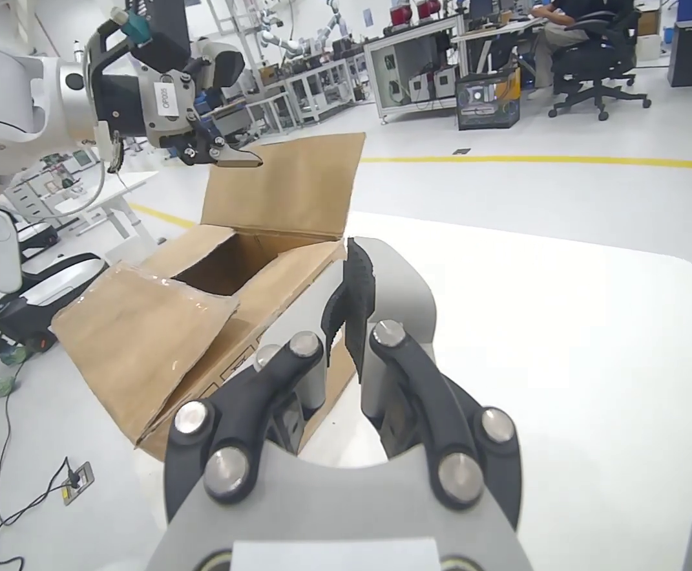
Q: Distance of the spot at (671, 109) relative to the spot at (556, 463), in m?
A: 3.040
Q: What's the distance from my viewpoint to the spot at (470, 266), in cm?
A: 46.9
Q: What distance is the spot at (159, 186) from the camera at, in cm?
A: 435.5
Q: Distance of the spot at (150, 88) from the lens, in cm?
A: 27.7
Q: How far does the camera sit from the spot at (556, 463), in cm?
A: 25.8
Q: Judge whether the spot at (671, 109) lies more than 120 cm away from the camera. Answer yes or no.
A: Yes.
